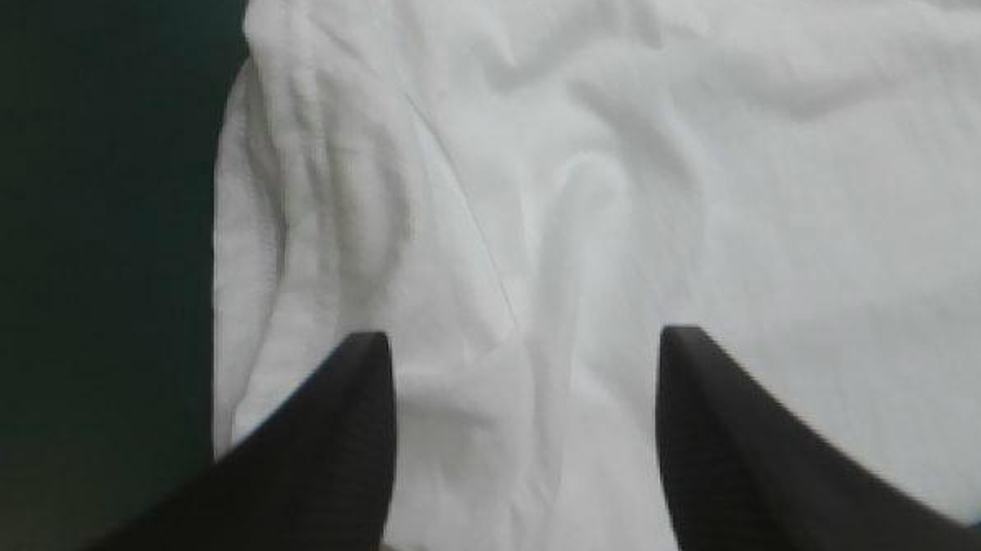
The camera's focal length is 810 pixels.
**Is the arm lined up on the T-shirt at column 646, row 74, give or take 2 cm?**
No

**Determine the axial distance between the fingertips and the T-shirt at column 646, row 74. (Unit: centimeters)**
That'd be 17.3 cm.

